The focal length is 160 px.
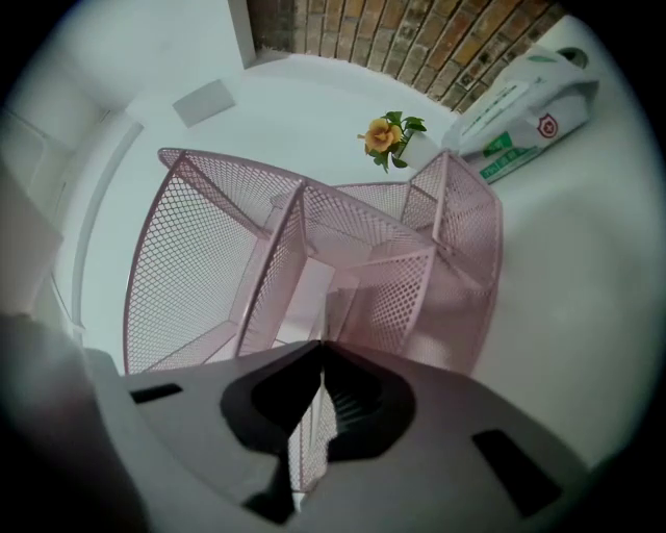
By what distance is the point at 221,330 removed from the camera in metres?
0.277

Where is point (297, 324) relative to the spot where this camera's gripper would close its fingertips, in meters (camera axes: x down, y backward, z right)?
(0.098, -0.287, -0.075)

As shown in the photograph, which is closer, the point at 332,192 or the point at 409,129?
the point at 332,192

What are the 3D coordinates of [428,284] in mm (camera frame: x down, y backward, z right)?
(10, -81, 57)

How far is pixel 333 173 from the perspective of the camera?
44.6cm

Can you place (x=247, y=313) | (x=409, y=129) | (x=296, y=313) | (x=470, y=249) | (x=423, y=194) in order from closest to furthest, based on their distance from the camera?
(x=247, y=313) < (x=470, y=249) < (x=423, y=194) < (x=409, y=129) < (x=296, y=313)

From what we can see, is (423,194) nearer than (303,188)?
No

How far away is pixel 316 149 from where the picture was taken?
0.445 meters

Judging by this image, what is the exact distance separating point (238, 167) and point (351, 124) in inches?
23.55

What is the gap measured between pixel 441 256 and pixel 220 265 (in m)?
0.492

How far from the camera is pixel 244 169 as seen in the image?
7.4 centimetres

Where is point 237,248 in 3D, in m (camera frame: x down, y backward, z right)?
(-0.052, -0.406, -0.255)

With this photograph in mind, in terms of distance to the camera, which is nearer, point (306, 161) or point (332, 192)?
point (332, 192)

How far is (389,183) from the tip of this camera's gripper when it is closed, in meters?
0.172

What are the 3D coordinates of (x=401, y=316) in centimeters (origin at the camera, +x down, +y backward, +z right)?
(3.2, -9.3, 4.6)

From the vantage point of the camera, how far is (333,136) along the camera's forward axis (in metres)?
0.454

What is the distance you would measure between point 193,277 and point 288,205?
504 millimetres

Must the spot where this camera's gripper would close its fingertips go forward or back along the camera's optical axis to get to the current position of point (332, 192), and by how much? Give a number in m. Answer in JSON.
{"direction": "back", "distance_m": 0.034}

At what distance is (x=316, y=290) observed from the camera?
1.273ft

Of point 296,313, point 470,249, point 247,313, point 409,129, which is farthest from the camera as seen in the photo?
point 296,313

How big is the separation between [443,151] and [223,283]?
0.514 meters

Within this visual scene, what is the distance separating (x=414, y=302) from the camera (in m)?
0.084

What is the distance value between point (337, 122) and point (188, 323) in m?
0.835

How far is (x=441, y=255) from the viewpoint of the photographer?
83 millimetres

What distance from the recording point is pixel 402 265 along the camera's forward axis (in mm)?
110

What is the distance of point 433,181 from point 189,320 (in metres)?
0.635

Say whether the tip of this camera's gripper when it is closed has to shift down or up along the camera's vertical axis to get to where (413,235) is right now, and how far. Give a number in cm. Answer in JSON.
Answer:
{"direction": "up", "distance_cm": 7.0}
